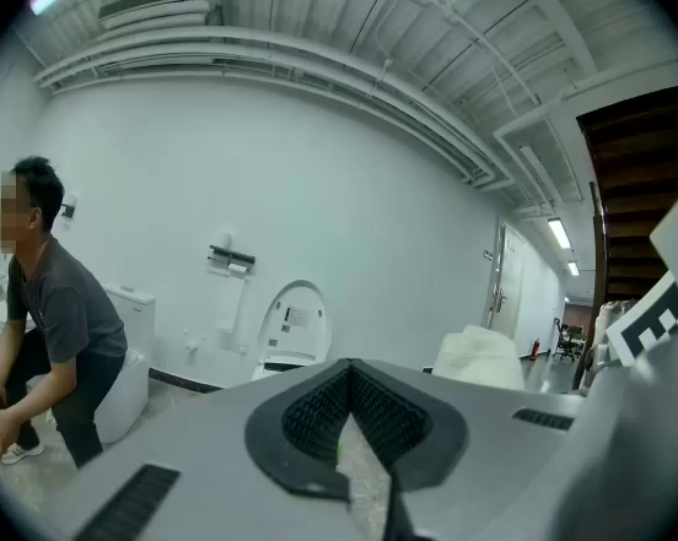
**If I drew a straight line from the point at (210, 258) to the point at (416, 394), how long would it be? (in metres) Return JSON.**
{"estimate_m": 1.31}

**Please give distance of the point at (404, 355) from the point at (388, 207). (in metres) Return JSON.**
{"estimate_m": 1.30}

**Could you check which is nearer to the camera, the point at (307, 272) or the point at (404, 355)? Return JSON.**
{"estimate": "point at (307, 272)"}

**What distance separates the point at (416, 394) from the camera? (in metres) Return JSON.**
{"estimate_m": 0.07}

**Where along the depth axis is the point at (388, 108), counting from the camera? (in metres) Return JSON.**
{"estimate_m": 1.29}

**distance camera the point at (372, 274)
(in metres) Return JSON.**
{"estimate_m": 1.43}

